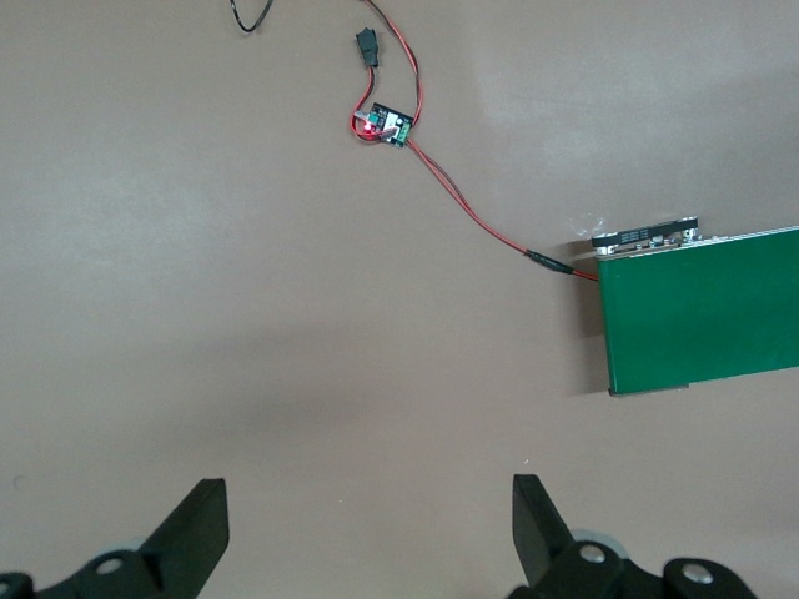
Give an estimate of the overall length of the small circuit board at (390, 121).
roughly 49 mm
Would you say the small circuit board at (390, 121) is wider than 68 mm?
no
i need the depth for the small circuit board at (390, 121)
roughly 543 mm
